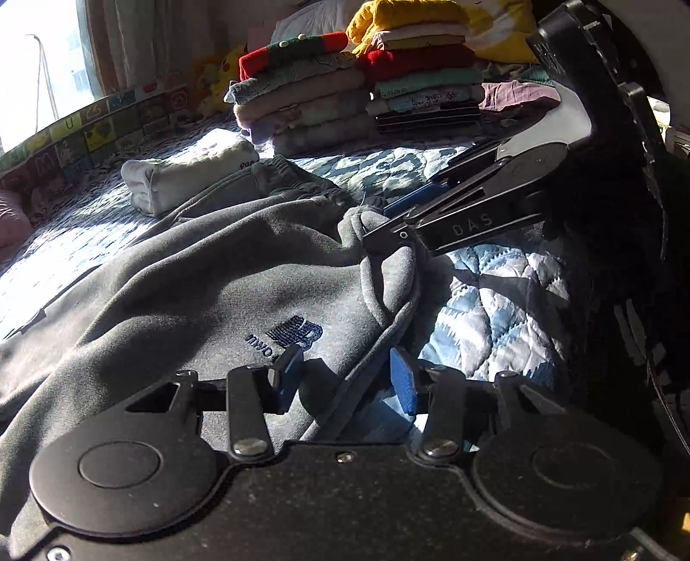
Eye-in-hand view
The camera's distance to point (x=458, y=494) comes out to 5 cm.
From the camera, point (x=201, y=69) is more distant than point (x=374, y=241) by 129 cm.
With point (x=490, y=111) set to zero depth, point (x=176, y=127) sits at 95 cm.
In the depth comparison of point (x=89, y=386) and point (x=92, y=171), the closer one is point (x=89, y=386).
Measured in 3D, the distance from point (x=490, y=111) to point (x=176, y=127) is 171 cm.
